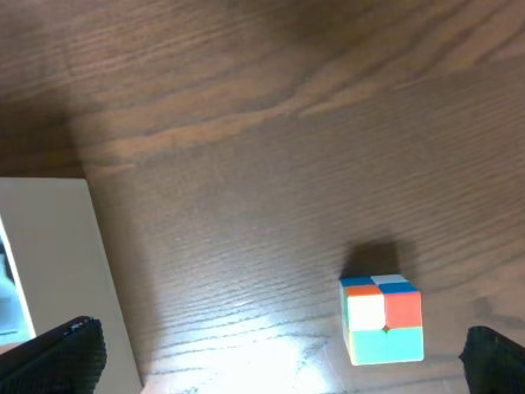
What gripper opening do I need for the small multicoloured cube at <382, 318>? Round it. -> about 5 centimeters
How far away does the small multicoloured cube at <382, 318> sit from the point where this was shot? Round it. -> about 26 centimeters
